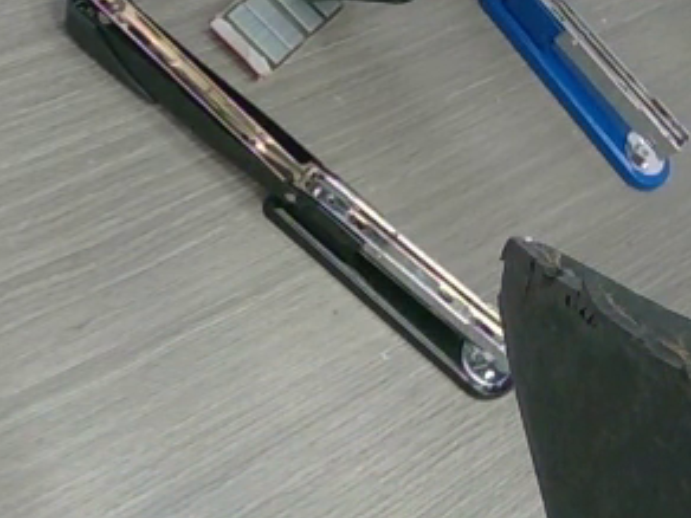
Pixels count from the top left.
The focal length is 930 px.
Q: How much farther into the scene does the point at (578, 183) lie than the point at (642, 384)?
A: Depth difference is 44.4 centimeters.
Q: Give an estimate of the distance between the point at (367, 218) and the point at (576, 83).
A: 18.3 centimeters
Q: The point at (576, 83) and the point at (162, 504): which is further from the camera?
A: The farther one is the point at (576, 83).
Q: From the point at (401, 57), how far is the point at (162, 504)?
A: I'd say 26.9 centimeters.
Q: What is the depth value of the point at (15, 164)?
A: Close to 40.7 centimeters.
Q: Estimate the distance that separates the point at (642, 384) and the point at (578, 183).
A: Looks like 45.9 centimeters.
Q: Is the point at (401, 57) less than 100 centimeters out from the lens? (yes/no)
A: Yes.
